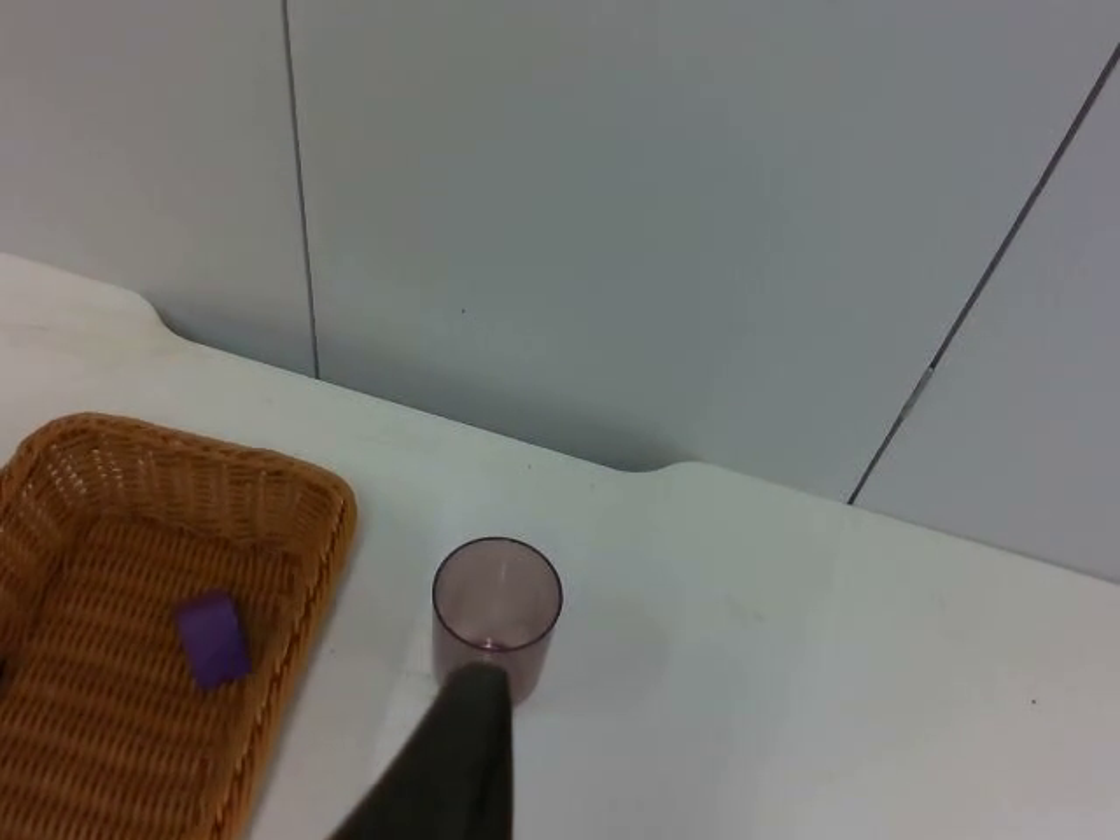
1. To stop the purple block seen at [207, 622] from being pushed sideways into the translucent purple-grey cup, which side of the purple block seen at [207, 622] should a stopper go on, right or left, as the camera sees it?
Right
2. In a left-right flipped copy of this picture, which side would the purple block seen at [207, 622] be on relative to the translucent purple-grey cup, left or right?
Right
